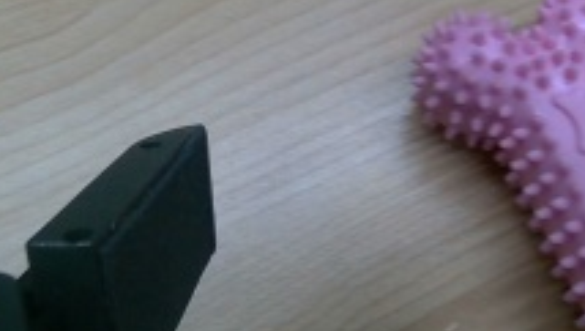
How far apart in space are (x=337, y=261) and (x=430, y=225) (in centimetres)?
2.5

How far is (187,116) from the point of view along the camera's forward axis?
0.16m

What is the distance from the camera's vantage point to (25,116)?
0.543 feet

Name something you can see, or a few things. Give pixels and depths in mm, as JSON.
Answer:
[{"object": "bone", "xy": [572, 140], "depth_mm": 122}]

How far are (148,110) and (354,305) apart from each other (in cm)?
7.5

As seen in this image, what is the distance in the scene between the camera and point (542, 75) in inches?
5.03

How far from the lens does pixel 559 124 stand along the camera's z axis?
0.406 ft

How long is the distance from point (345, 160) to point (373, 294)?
0.114 feet

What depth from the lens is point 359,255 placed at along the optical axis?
144 mm

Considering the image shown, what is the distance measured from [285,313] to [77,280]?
7.9 cm

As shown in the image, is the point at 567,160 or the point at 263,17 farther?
the point at 263,17

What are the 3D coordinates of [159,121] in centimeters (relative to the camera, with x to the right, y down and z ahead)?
(-3.5, -1.2, 16.2)

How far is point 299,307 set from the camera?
140mm

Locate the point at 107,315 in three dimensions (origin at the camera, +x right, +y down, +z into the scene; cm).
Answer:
(-2.0, 1.6, 6.8)

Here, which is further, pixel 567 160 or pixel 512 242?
pixel 512 242

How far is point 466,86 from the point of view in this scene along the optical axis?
5.18 inches

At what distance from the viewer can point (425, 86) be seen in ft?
0.46

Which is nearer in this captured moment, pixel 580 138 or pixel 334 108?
pixel 580 138
